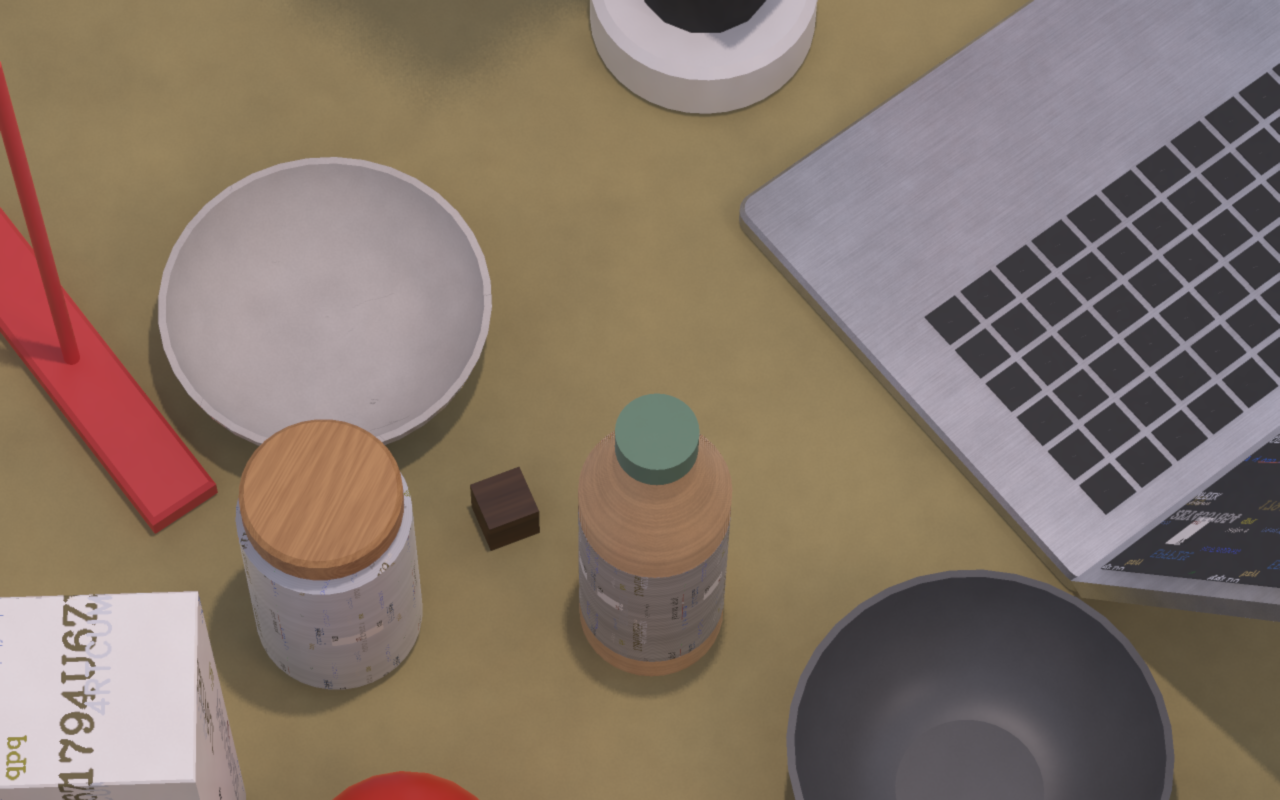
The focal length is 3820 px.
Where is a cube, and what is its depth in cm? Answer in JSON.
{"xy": [505, 508], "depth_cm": 149.4}
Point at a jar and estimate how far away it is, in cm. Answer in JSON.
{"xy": [330, 554], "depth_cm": 137.8}
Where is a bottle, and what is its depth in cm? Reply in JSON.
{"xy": [653, 539], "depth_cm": 137.9}
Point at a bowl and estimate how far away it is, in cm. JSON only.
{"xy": [325, 300], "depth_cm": 155.3}
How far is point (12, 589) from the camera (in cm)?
150.0
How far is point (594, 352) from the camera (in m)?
1.548
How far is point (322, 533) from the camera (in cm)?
138.1
